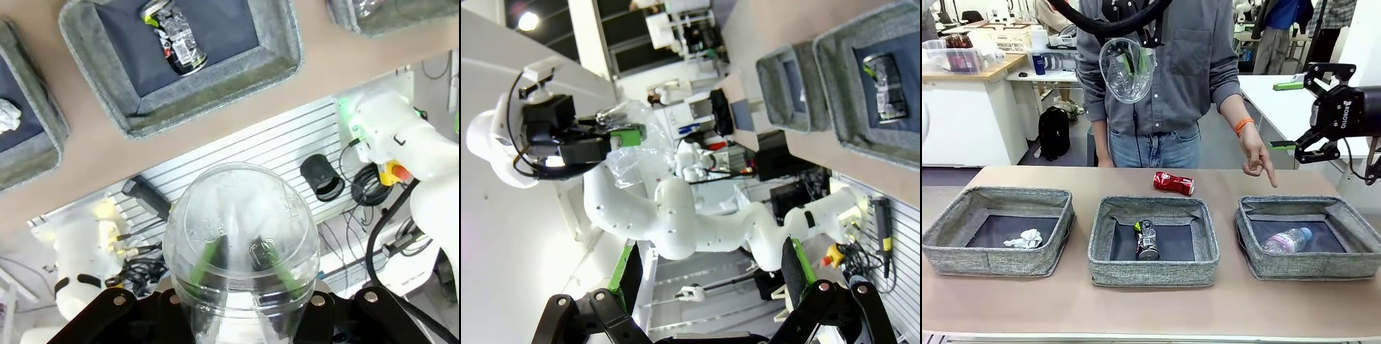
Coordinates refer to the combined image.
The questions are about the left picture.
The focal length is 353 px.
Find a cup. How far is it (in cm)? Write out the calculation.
Pixel: (241, 258)
Endpoints: (176, 291), (318, 253)
Size in pixels = √((318 - 176)² + (291 - 253)²) = 147 px
Actual size ≈ 4.7 cm
Depth = focal length · actual size / size in pixels = 353 · 4.7 / 147 = 11.3 cm
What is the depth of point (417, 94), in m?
1.80
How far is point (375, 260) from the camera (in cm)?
107.4
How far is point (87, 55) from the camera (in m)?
0.44
